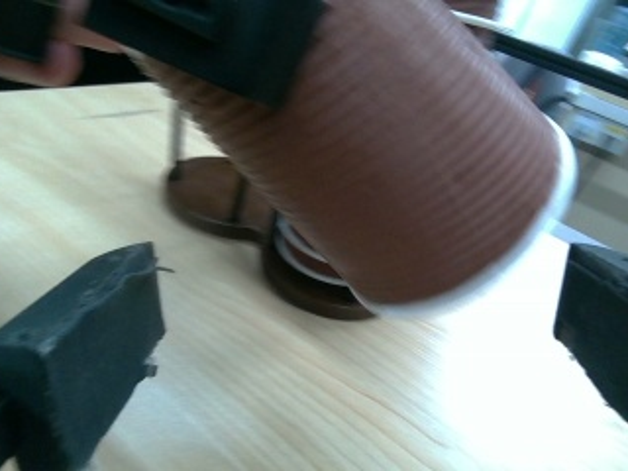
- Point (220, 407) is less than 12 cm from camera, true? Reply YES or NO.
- NO
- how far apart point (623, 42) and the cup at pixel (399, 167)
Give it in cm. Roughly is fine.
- 182 cm
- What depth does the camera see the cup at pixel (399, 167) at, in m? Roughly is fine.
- 0.09 m
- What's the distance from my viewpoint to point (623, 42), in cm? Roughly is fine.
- 143 cm
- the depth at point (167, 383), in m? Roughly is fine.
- 0.20 m
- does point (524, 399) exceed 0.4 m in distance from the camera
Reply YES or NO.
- NO
